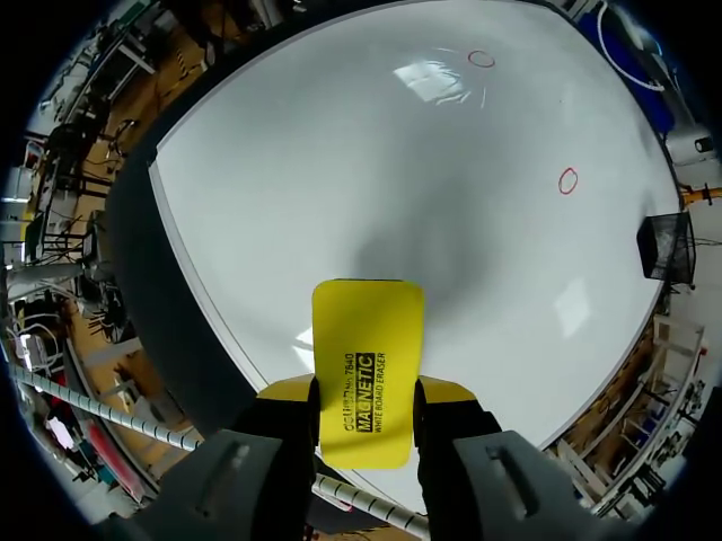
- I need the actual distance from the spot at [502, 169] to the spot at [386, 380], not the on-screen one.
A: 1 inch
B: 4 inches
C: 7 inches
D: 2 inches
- C: 7 inches
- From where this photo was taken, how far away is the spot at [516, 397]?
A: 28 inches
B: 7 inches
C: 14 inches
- B: 7 inches
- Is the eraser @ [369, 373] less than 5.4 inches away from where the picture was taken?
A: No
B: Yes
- B: Yes
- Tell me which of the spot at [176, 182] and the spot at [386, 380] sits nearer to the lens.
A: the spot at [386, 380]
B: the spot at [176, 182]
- A: the spot at [386, 380]
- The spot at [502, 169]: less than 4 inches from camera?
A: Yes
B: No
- B: No
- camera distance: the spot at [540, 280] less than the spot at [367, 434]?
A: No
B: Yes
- A: No
